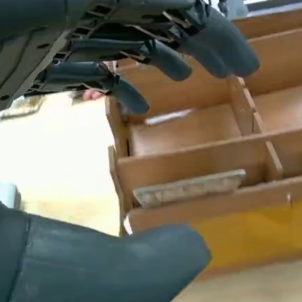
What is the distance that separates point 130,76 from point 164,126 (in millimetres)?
51

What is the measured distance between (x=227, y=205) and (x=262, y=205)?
0.88 inches

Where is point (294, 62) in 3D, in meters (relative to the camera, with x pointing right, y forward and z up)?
(0.134, 0.268, 0.083)

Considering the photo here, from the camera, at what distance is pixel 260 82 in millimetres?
273

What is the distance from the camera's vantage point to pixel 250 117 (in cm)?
21.7

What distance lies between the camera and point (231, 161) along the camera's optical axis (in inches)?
7.68

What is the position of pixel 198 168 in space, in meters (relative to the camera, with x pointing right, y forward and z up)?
(0.031, 0.194, -0.012)

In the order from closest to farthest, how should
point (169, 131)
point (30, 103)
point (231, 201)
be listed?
point (231, 201), point (169, 131), point (30, 103)

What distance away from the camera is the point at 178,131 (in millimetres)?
258

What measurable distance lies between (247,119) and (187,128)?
0.179ft

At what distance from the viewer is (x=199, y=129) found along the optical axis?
10.08 inches

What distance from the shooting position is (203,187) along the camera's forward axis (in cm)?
15.8

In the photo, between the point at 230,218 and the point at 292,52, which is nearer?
the point at 230,218

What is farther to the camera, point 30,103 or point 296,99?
point 30,103

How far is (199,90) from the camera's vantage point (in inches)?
10.36

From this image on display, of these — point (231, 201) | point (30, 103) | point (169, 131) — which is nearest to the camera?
point (231, 201)

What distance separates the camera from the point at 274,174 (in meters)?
0.18

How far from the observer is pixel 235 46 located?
139 millimetres

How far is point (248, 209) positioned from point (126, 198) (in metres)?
0.08

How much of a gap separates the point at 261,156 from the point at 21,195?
0.892ft

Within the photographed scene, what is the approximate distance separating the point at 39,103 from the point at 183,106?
19.30 inches

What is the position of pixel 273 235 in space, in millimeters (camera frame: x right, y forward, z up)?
(80, 189, -55)

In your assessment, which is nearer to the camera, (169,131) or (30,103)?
(169,131)
